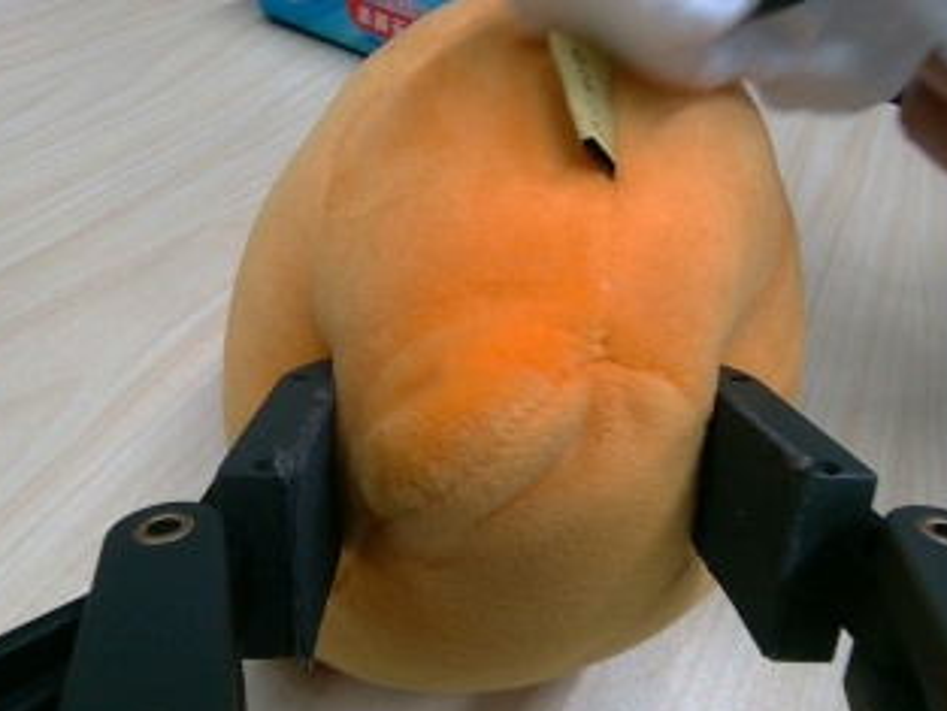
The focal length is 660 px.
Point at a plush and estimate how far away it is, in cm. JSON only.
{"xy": [527, 294], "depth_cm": 7.7}
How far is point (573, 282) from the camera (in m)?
0.077
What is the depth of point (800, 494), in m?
0.069
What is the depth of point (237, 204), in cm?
24.5
